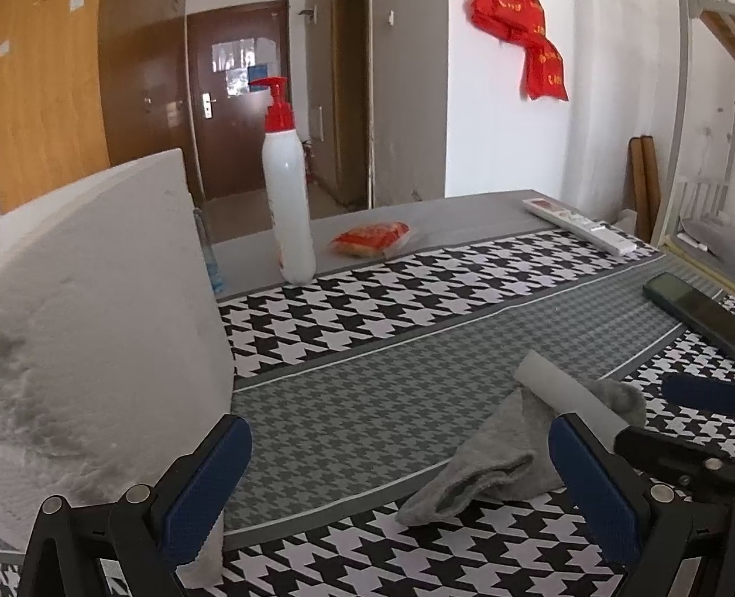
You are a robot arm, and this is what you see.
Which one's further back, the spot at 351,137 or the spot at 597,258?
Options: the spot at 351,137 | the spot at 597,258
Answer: the spot at 351,137
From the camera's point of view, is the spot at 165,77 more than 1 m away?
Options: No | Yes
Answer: Yes
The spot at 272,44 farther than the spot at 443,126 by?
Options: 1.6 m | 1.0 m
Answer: 1.6 m
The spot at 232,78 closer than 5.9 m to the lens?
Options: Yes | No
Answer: Yes
